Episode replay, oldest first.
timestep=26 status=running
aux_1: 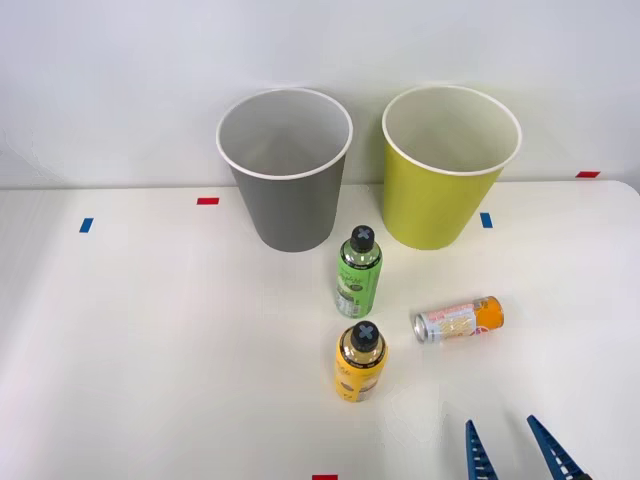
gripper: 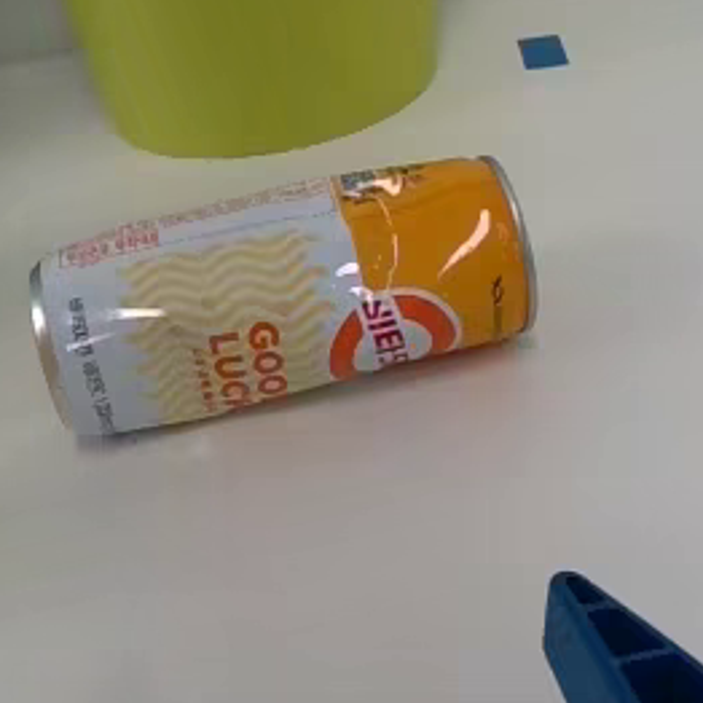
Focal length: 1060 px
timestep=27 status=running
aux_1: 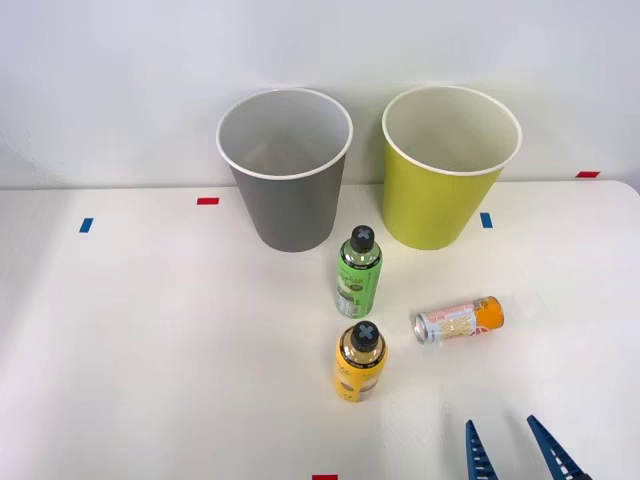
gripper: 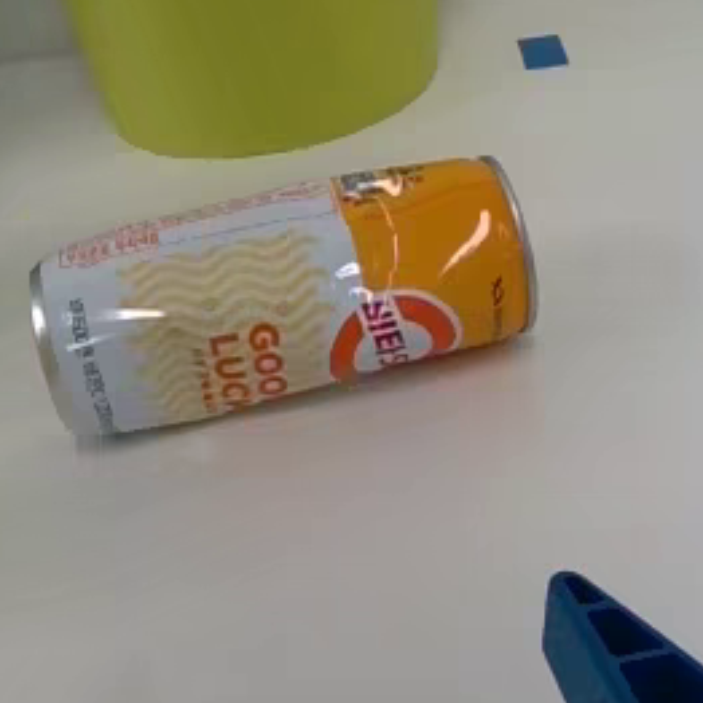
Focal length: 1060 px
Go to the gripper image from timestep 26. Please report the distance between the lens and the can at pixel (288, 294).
about 27.5 centimeters

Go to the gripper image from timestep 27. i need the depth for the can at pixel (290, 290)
about 27.5 centimeters

